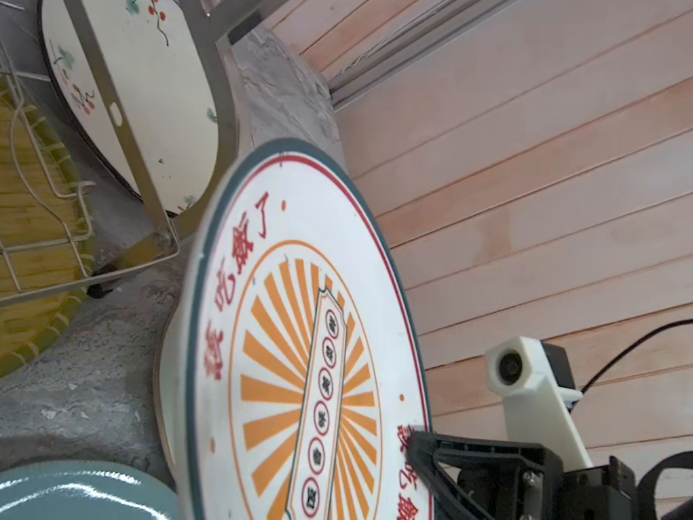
Tell me the distance from the viewpoint to the surface at column 425, row 102. Give it in metres.
=> The depth of the surface at column 425, row 102 is 0.73m.
The surface at column 662, row 288 nearer to the lens than the surface at column 135, row 53?
=> no
distance the surface at column 641, row 84 and the surface at column 662, row 288
Give it in metres.
=> The 3D distance between the surface at column 641, row 84 and the surface at column 662, row 288 comes to 0.24m.
Give the depth of the surface at column 563, row 470 relative to the camera. Give it in metres.
=> The camera is separated from the surface at column 563, row 470 by 0.24m.
camera to the surface at column 228, row 248 distance pls
Give it in metres.
=> From the lens, the surface at column 228, row 248 is about 0.11m away.
So how far away from us is the surface at column 559, row 120 in this picture, in metres?
=> The estimated depth of the surface at column 559, row 120 from the camera is 0.64m.
